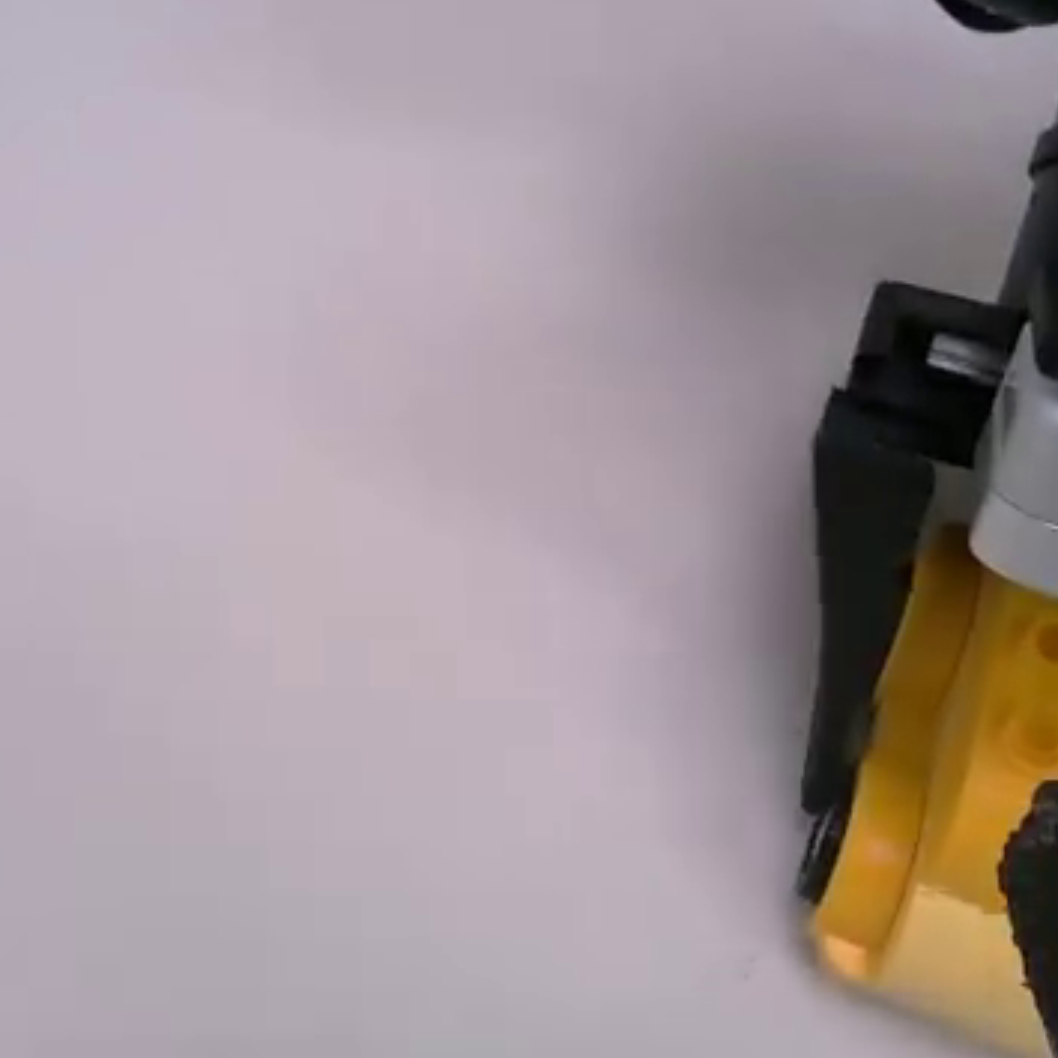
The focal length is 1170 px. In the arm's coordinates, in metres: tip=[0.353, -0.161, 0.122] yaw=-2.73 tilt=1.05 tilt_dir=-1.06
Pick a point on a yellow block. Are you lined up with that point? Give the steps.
Yellow block: pixel (1017, 688)
Spot straight below the gripper: (575, 1040)
Gap right in the picture ≈ 0.081 m
Gap up in the picture ≈ 0.046 m
Picture right, in the arm's axes = (cos(yaw), sin(yaw)) = (cos(-2.73), sin(-2.73)) = (-0.916, -0.400)
Picture up, in the arm's axes = (-sin(yaw), cos(yaw)) = (0.400, -0.916)
Move = gap right × picture right + gap up × picture up = 0.081 × (-0.916, -0.400) + 0.046 × (0.400, -0.916) = (-0.056, -0.075) m
Goal = tip + move = (0.353, -0.161) + (-0.056, -0.075) = (0.297, -0.236) m
Distance to move = √((-0.056)² + (-0.075)²) = 0.094 m
Lined up (within 0.02 m)? 0.094 ≥ 0.02, so no
